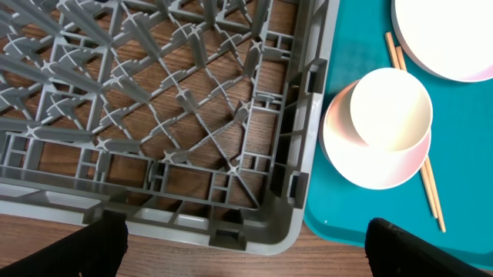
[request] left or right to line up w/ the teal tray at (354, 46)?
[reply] right
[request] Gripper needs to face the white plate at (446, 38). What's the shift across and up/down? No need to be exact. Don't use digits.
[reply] ten inches to the right, two inches up
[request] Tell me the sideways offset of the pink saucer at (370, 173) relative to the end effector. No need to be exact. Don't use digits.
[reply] five inches to the right
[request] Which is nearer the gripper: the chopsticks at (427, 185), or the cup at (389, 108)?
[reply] the cup
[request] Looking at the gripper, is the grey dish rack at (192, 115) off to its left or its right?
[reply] left
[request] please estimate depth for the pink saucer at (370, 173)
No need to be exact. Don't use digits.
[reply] eleven inches
